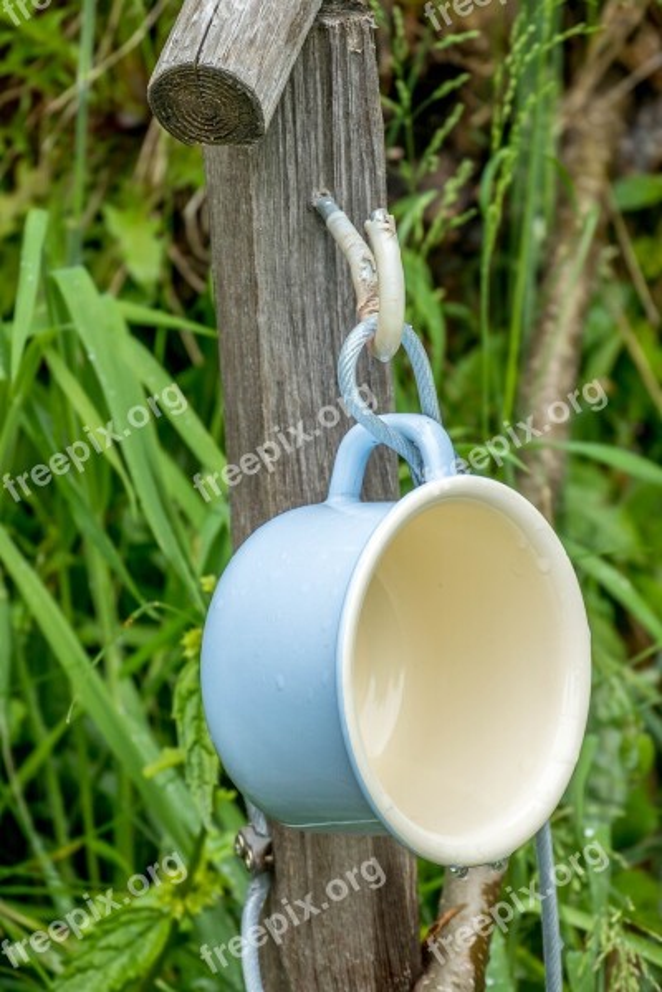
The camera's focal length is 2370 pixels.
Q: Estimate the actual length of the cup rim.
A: 0.09m
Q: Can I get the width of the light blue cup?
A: 0.09m
